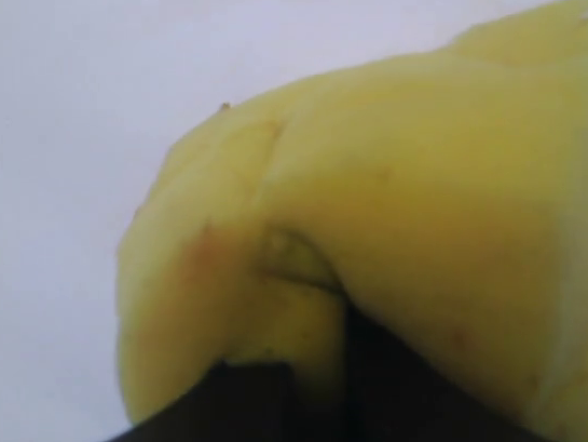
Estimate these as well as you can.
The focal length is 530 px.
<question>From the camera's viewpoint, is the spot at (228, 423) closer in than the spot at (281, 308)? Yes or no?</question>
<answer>Yes</answer>
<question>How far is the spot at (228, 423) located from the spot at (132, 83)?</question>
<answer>About 8.3 cm.</answer>
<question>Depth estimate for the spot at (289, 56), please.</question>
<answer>It's roughly 11.1 cm from the lens.</answer>
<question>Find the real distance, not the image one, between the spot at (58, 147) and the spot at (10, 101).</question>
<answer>approx 1.5 cm</answer>
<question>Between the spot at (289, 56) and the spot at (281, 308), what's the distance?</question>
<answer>Estimated: 5.3 cm.</answer>
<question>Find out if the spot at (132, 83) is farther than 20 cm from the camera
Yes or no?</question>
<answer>No</answer>
